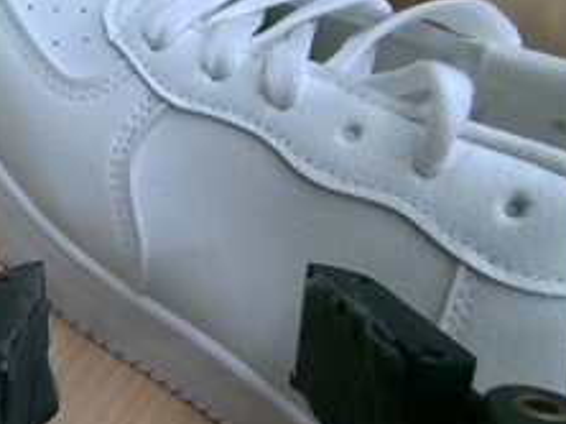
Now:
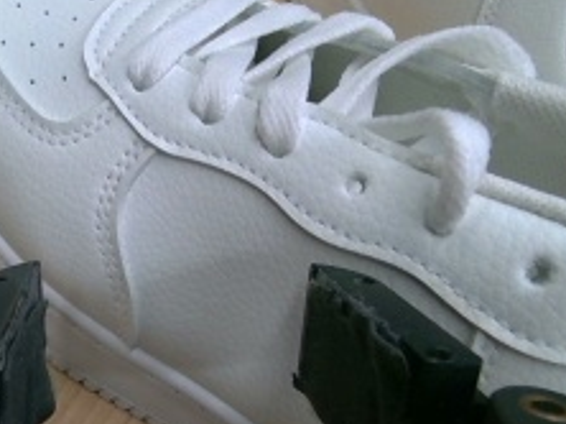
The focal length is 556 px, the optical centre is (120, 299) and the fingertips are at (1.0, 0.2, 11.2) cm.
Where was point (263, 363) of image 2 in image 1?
[262, 308]
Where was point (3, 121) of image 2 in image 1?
[28, 77]
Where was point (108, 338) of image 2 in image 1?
[117, 285]
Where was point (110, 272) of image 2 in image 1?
[122, 218]
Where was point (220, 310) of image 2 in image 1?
[224, 256]
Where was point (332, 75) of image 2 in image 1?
[334, 45]
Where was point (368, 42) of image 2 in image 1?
[367, 14]
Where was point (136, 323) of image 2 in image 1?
[144, 270]
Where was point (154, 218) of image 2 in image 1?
[164, 168]
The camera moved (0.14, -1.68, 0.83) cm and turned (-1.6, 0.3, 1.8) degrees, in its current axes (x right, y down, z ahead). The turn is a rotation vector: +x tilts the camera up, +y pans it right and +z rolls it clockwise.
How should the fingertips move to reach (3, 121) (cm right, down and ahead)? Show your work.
Same point in image 1: (28, 77)
Lens distortion: small
Without the rotation = (28, 77) rotated by (1.6, -0.3, -1.8) degrees = (17, 62)
Disparity in y = 62 − 121 = -59 px
Pixels from centre = 62 − 299 = -237 px
Depth = (focal length × move down − pixels from centre × move ahead) / disparity = (556 × (-1.68) − (-237) × 0.83) / (-59) = (-934.08 − (-196.71)) / (-59) = -737.37 / (-59) = 12.5 cm
Right of the camera = (x − centre x) × depth / focal length = (3 − 120) × 12.5 / 556 = -2.6 cm
Down from the camera = (y − centre y) × depth / focal length = (121 − 299) × 12.5 / 556 = -4.0 cm
From the fingertips = (right, down, depth) − fingertips = (-2.6, -4.0, 12.5) − (1.0, 0.2, 11.2) = (-3.6, -4.2, 1.3) cm
Between the fingers? no
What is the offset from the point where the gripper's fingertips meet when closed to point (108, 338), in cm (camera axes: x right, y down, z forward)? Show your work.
Same point in image 1: (117, 285)
Lens distortion: small
Without the rotation = (117, 285) rotated by (1.6, -0.3, -1.8) degrees = (113, 270)
Disparity in y = 270 − 338 = -68 px
Pixels from centre = 270 − 299 = -29 px
Depth = (focal length × move down − pixels from centre × move ahead) / disparity = (556 × (-1.68) − (-29) × 0.83) / (-68) = (-934.08 − (-24.07)) / (-68) = -910.01 / (-68) = 13.4 cm
Right of the camera = (x − centre x) × depth / focal length = (108 − 120) × 13.4 / 556 = -0.3 cm
Down from the camera = (y − centre y) × depth / focal length = (338 − 299) × 13.4 / 556 = 0.9 cm
From the fingertips = (right, down, depth) − fingertips = (-0.3, 0.9, 13.4) − (1.0, 0.2, 11.2) = (-1.3, 0.7, 2.2) cm
Between the fingers? no
